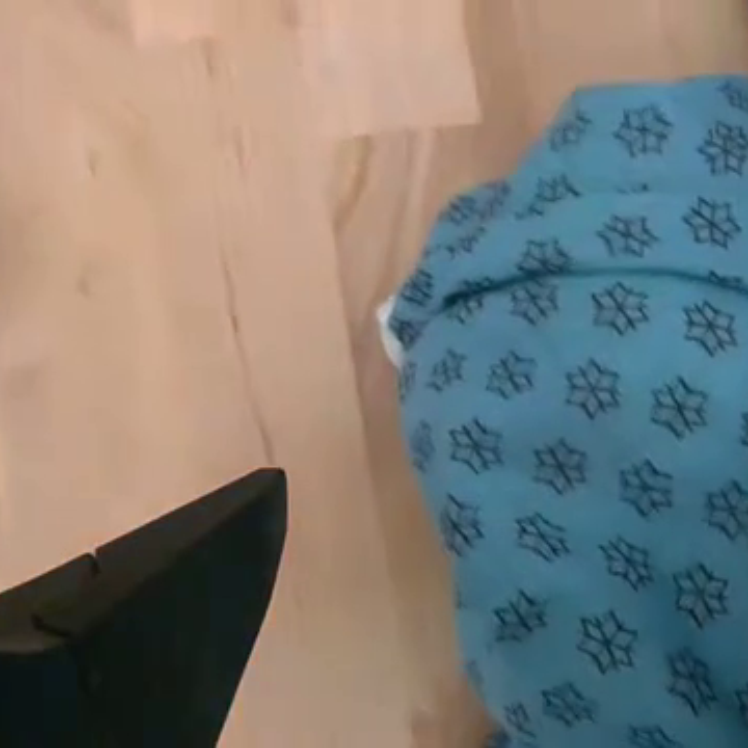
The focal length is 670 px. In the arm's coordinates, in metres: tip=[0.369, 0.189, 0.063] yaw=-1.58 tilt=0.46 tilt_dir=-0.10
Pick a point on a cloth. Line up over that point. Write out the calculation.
Cloth: at (643, 375)
Going straight down, the gripper lands at: (531, 489)
Gap right in the picture ≈ 0.017 m
Gap up in the picture ≈ 0.018 m
Picture right, in the arm's axes = (cos(yaw), sin(yaw)) = (cos(-1.58), sin(-1.58)) = (-0.009, -1.000)
Picture up, in the arm's axes = (-sin(yaw), cos(yaw)) = (1.000, -0.009)
Move = gap right × picture right + gap up × picture up = 0.017 × (-0.009, -1.000) + 0.018 × (1.000, -0.009) = (0.018, -0.017) m
Target = tip + move = (0.369, 0.189) + (0.018, -0.017) = (0.387, 0.172) m
Length of the move = √(0.018² + (-0.017)²) = 0.025 m
Lined up before the move (within 0.02 m)? 0.025 ≥ 0.02, so no
